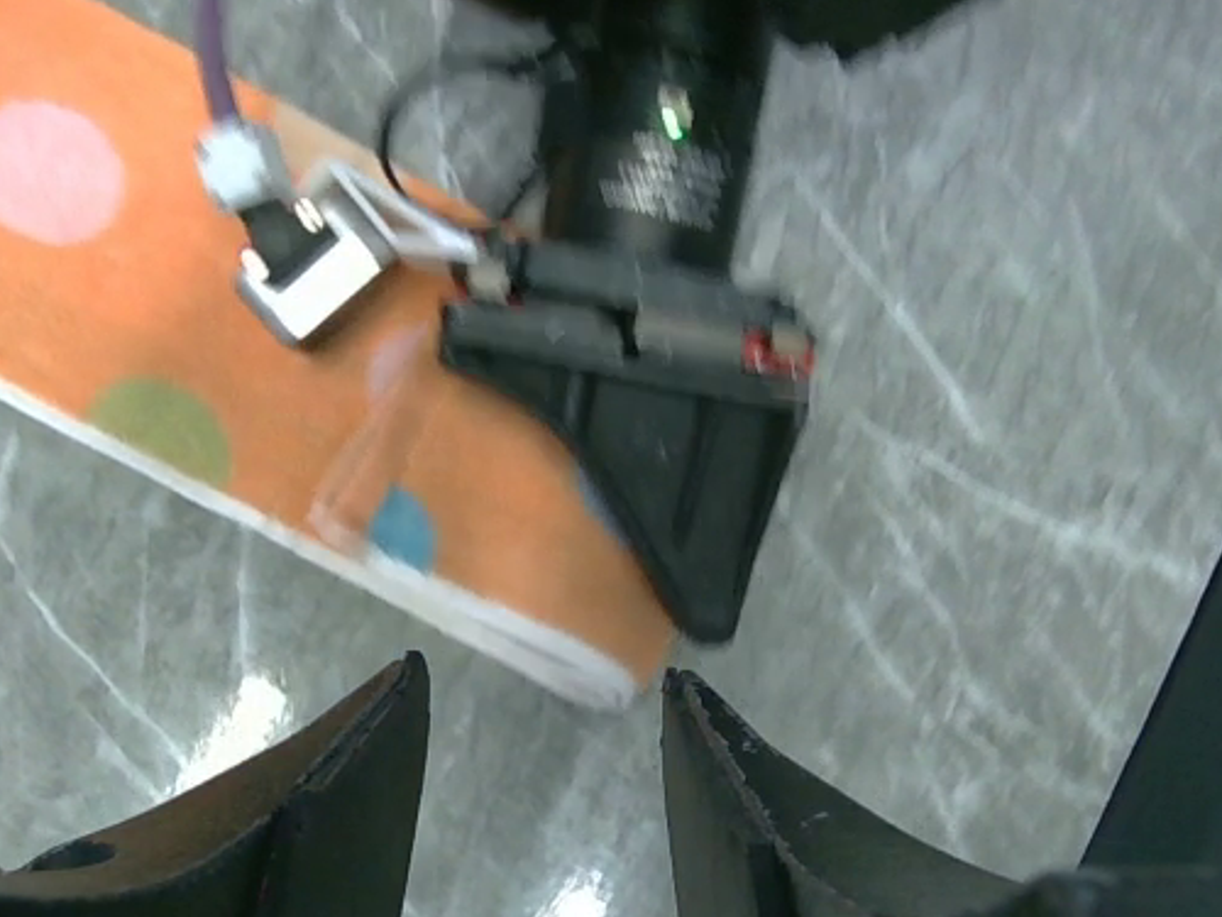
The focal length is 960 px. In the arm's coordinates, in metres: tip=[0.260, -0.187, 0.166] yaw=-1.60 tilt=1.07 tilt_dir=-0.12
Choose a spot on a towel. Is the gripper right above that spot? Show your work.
Towel: at (10, 221)
Going straight down, the gripper lands at: (480, 719)
Gap right in the picture ≈ -0.149 m
Gap up in the picture ≈ 0.147 m
Picture right, in the arm's axes = (cos(yaw), sin(yaw)) = (cos(-1.60), sin(-1.60)) = (-0.029, -1.000)
Picture up, in the arm's axes = (-sin(yaw), cos(yaw)) = (1.000, -0.029)
Move = gap right * picture right + gap up * picture up = -0.149 * (-0.029, -1.000) + 0.147 * (1.000, -0.029) = (0.151, 0.145) m
Target = tip + move = (0.260, -0.187) + (0.151, 0.145) = (0.411, -0.042) m
Length of the move = sqrt(0.151^2 + 0.145^2) = 0.209 m
Lined up (within 0.02 m)? 0.209 >= 0.02, so no
